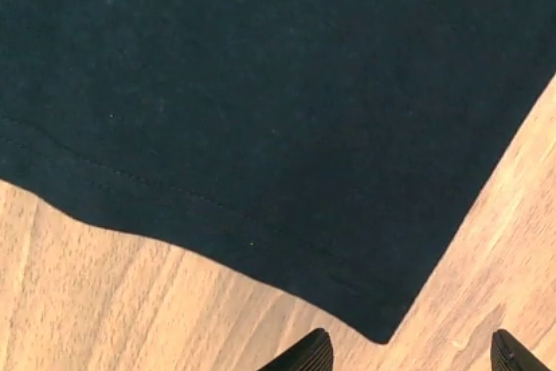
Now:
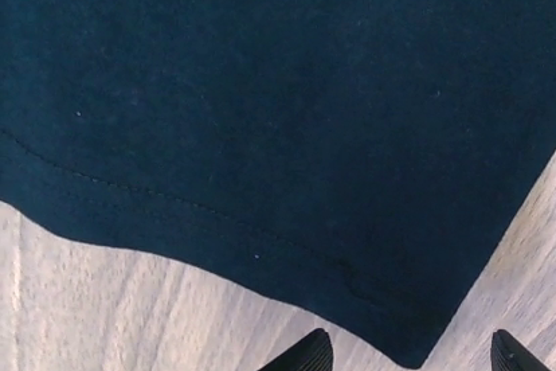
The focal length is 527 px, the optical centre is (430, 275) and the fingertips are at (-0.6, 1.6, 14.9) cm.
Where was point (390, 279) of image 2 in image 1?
[365, 265]
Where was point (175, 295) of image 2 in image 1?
[171, 279]
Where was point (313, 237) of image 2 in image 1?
[301, 227]
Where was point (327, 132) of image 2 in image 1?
[319, 139]
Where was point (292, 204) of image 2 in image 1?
[285, 199]
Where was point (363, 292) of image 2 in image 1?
[340, 277]
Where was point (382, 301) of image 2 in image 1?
[356, 285]
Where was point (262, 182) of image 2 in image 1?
[262, 179]
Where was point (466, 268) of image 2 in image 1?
[428, 257]
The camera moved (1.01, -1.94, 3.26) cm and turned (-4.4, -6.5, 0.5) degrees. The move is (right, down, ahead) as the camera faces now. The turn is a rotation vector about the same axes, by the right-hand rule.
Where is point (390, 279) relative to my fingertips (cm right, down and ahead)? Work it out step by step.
Same point in image 1: (365, 265)
Lens distortion: small
Without the rotation = (365, 265) rotated by (4.4, 6.5, -0.5) degrees = (425, 225)
Parallax in y = 225 - 279 = -54 px
Pixels from centre = 225 - 275 = -50 px
Depth = (focal length · move down - pixels from centre · move ahead) / parallax = (527 · (-1.94) - (-50) · 3.26) / (-54) = (-1022.38 - (-163)) / (-54) = -859.38 / (-54) = 15.9 cm
Right of the camera = (x - centre x) · depth / focal length = (390 - 430) · 15.9 / 527 = -1.2 cm
Down from the camera = (y - centre y) · depth / focal length = (279 - 275) · 15.9 / 527 = 0.1 cm
Offset = (right, down, depth) - fingertips = (-1.2, 0.1, 15.9) - (-0.6, 1.6, 14.9) = (-0.6, -1.5, 1.0) cm
Between the fingers? no
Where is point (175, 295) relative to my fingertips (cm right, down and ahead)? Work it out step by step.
Same point in image 1: (171, 279)
Lens distortion: small
Without the rotation = (171, 279) rotated by (4.4, 6.5, -0.5) degrees = (241, 241)
Parallax in x = 241 - 175 = 66 px
Pixels from centre = 241 - 430 = -189 px
Depth = (focal length · move right - pixels from centre · move ahead) / parallax = (527 · 1.01 - (-189) · 3.26) / 66 = (532.27 - (-616.14)) / 66 = 1148.41 / 66 = 17.4 cm
Right of the camera = (x - centre x) · depth / focal length = (175 - 430) · 17.4 / 527 = -8.4 cm
Down from the camera = (y - centre y) · depth / focal length = (295 - 275) · 17.4 / 527 = 0.7 cm
Offset = (right, down, depth) - fingertips = (-8.4, 0.7, 17.4) - (-0.6, 1.6, 14.9) = (-7.8, -0.9, 2.5) cm
Between the fingers? no
